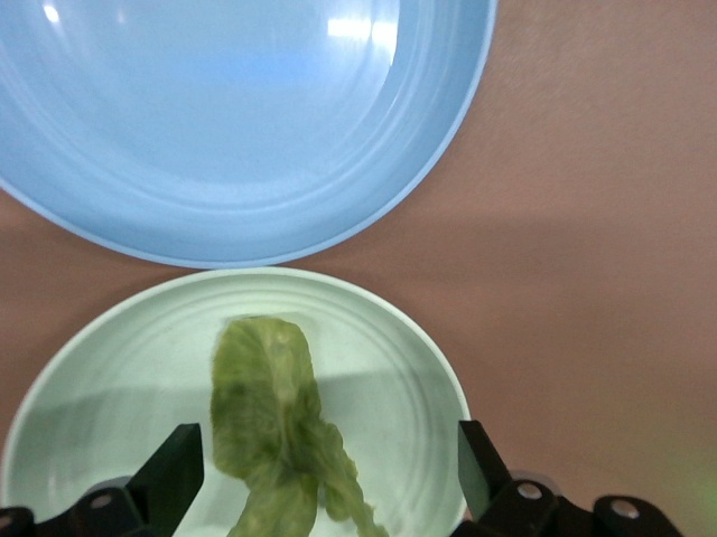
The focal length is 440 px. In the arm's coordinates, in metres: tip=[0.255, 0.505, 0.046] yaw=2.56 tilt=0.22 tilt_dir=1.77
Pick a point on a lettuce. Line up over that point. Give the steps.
Lettuce: pixel (276, 431)
Where the gripper would land: (322, 368)
Gap right in the picture ≈ -0.023 m
Gap up in the picture ≈ -0.014 m
Picture right, in the arm's axes = (cos(yaw), sin(yaw)) = (cos(2.56), sin(2.56)) = (-0.836, 0.549)
Picture up, in the arm's axes = (-sin(yaw), cos(yaw)) = (-0.549, -0.836)
Move = gap right × picture right + gap up × picture up = -0.023 × (-0.836, 0.549) + (-0.014) × (-0.549, -0.836) = (0.027, -0.001) m
Target = tip + move = (0.255, 0.505) + (0.027, -0.001) = (0.282, 0.504) m
Distance to move = √(0.027² + (-0.001)²) = 0.027 m
Lined up to begin with (within 0.02 m)? 0.027 ≥ 0.02, so no
